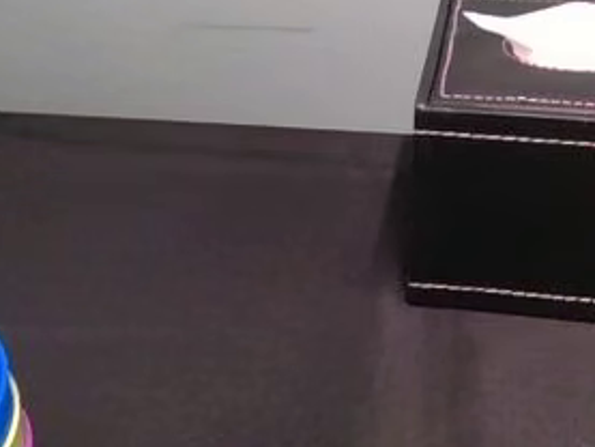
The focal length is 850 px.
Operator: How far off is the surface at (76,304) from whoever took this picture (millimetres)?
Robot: Approx. 377mm
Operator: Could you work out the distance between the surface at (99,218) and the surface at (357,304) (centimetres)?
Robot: Approx. 14.5cm
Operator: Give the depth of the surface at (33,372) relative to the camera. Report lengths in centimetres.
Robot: Approx. 34.3cm
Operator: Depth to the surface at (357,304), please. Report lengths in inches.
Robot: Approx. 14.5in
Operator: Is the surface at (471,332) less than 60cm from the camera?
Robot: Yes
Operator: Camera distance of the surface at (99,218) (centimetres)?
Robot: Approx. 43.1cm
